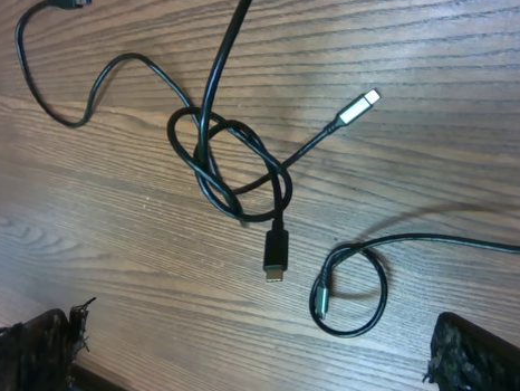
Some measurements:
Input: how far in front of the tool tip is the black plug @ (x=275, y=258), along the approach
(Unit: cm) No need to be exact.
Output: Approx. 8 centimetres.
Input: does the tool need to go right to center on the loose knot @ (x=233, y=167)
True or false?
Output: false
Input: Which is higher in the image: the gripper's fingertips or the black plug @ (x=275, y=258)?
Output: The black plug @ (x=275, y=258).
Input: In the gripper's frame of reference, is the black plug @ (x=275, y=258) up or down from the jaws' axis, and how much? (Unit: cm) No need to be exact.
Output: Down by 3 centimetres.
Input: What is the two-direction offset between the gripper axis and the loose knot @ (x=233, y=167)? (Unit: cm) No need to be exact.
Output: Left by 2 centimetres / down by 3 centimetres.
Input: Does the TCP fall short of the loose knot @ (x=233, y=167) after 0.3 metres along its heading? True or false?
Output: false
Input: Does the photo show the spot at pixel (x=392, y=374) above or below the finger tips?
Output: Below.
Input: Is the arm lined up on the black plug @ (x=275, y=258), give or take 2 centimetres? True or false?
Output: false
